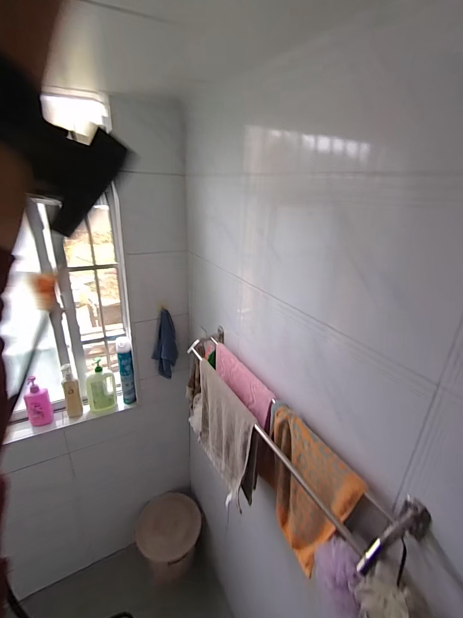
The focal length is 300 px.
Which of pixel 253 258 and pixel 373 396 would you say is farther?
pixel 253 258

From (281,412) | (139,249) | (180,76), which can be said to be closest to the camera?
(281,412)

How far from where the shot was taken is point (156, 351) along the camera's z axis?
140.4cm

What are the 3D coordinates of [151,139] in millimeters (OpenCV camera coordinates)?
(-299, -631, 1120)

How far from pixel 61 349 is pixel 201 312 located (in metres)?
0.66

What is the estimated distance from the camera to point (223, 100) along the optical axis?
0.83 metres

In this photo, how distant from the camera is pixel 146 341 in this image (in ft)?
4.56

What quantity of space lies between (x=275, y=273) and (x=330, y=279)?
0.656 ft

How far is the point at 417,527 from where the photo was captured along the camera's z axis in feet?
1.73

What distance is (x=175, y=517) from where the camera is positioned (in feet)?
5.63

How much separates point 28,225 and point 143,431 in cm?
164.6

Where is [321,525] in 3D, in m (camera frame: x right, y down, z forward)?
(0.210, 0.504, 0.701)

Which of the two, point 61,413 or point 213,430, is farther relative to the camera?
point 61,413

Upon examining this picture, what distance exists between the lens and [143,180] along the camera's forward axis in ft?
3.88

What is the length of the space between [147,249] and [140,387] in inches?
27.12

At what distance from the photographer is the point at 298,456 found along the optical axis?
0.72m

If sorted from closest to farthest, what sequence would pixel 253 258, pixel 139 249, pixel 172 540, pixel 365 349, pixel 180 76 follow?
pixel 365 349 < pixel 253 258 < pixel 180 76 < pixel 139 249 < pixel 172 540

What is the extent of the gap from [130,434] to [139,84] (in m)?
1.56

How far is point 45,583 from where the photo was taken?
1.40 m

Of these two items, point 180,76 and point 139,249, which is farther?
point 139,249

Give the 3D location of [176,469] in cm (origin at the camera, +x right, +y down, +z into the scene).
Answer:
(-32.5, 94.0, 176.1)

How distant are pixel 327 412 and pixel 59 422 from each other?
1.30 metres

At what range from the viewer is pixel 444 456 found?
1.583 feet
